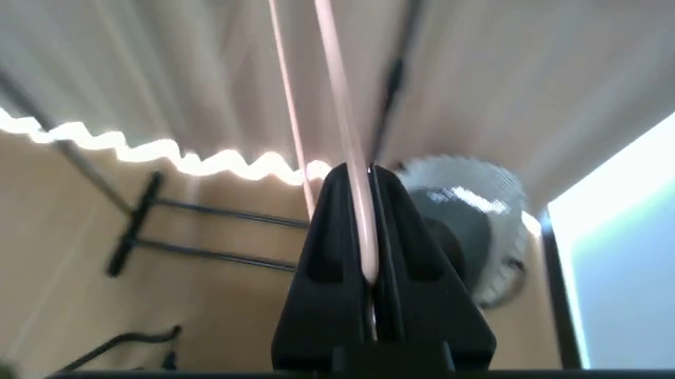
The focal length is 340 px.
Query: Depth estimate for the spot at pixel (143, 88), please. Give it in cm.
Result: The depth is 93.5 cm.
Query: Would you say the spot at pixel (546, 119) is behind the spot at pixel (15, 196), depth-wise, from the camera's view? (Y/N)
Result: N
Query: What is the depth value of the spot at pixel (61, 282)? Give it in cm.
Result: About 103.5 cm from the camera.
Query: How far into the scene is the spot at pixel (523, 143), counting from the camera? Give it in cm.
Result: Close to 107.3 cm.
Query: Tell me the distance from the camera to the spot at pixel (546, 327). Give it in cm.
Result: 105.2 cm, roughly.
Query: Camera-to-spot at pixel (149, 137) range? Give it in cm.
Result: Around 111.1 cm.
